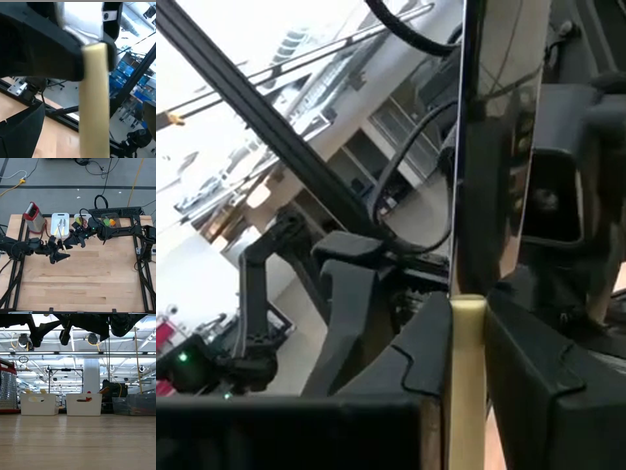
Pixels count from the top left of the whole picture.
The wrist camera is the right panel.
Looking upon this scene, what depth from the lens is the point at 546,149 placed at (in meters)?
0.13

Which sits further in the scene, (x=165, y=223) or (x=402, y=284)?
(x=165, y=223)

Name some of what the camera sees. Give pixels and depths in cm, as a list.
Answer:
- handle (468, 342): 9.3 cm
- blade (497, 131): 10.1 cm

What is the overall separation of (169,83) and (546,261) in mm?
3970

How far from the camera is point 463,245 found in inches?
4.12

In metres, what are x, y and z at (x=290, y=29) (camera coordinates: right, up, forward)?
(-0.963, 2.002, 4.173)

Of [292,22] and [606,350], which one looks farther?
[292,22]

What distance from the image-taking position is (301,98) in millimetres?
5030

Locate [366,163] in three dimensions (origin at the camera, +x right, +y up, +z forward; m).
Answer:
(-0.278, 0.856, 5.115)

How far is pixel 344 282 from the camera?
166 millimetres

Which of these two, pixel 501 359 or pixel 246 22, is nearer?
pixel 501 359

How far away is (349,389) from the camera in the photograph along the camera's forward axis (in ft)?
0.20

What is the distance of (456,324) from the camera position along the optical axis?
3.65 inches

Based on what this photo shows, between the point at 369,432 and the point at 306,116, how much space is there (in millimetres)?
5295

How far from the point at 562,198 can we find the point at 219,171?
5371 millimetres

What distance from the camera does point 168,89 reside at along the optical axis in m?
3.48

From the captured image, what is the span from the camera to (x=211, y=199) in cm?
500.7
